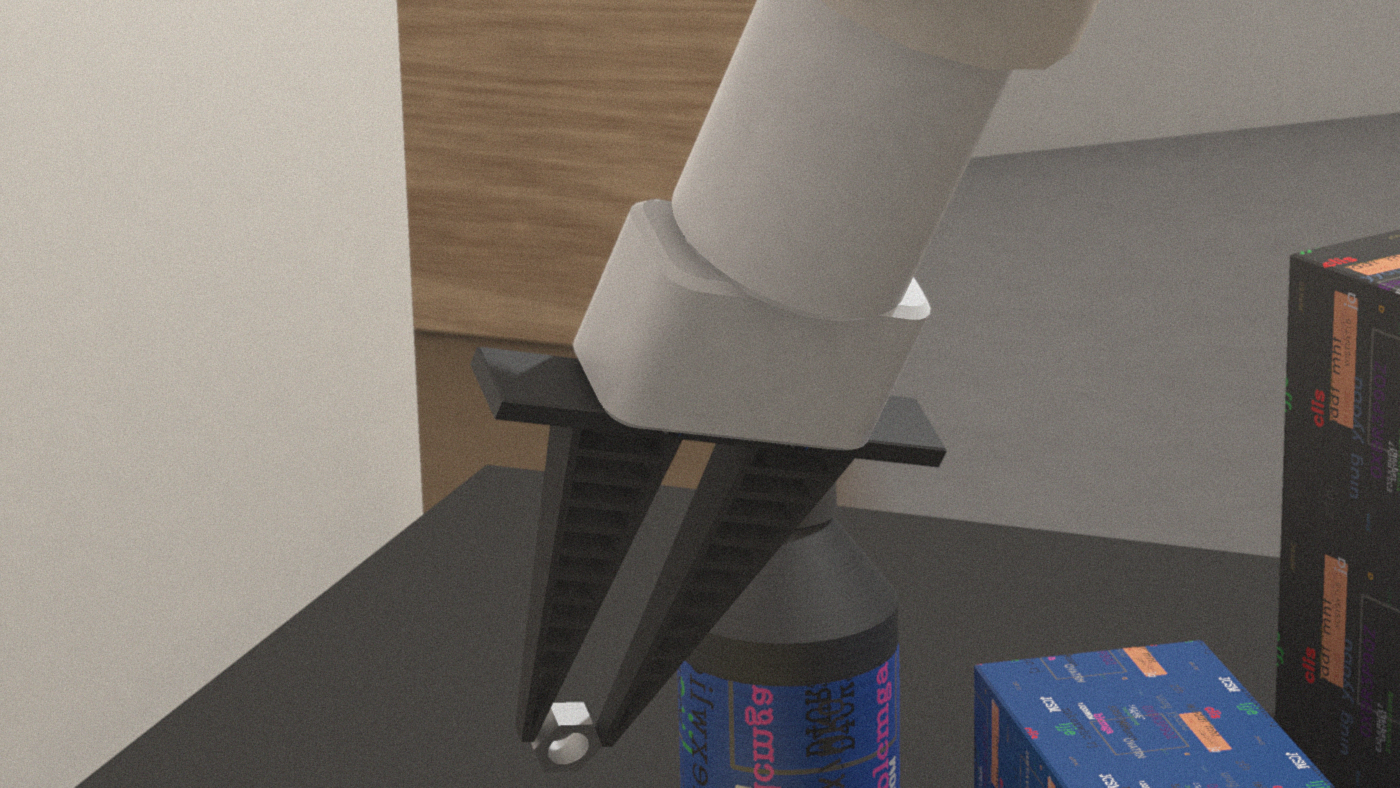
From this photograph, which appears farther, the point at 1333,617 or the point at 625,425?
the point at 1333,617

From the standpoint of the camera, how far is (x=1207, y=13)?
418.4 centimetres

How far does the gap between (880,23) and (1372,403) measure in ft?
1.21

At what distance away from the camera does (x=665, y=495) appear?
4.632 ft

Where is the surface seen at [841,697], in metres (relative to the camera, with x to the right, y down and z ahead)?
(0.041, 0.087, 1.039)

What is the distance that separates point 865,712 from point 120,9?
14.66 inches

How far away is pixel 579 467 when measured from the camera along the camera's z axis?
845 mm

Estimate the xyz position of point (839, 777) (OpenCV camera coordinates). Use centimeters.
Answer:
(4.1, 11.1, 104.6)

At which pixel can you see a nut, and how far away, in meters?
(570, 747), 0.910 meters

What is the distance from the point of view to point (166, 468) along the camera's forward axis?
1.28 metres

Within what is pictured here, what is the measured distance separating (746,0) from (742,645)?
2347mm

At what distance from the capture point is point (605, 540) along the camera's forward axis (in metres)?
0.87

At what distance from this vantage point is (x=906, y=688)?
123.0 centimetres

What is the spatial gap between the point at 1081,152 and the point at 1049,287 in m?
0.52

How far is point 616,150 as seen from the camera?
3437 mm

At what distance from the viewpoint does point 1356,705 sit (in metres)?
1.11

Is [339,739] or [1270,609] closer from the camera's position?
[339,739]

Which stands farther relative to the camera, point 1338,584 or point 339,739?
point 339,739
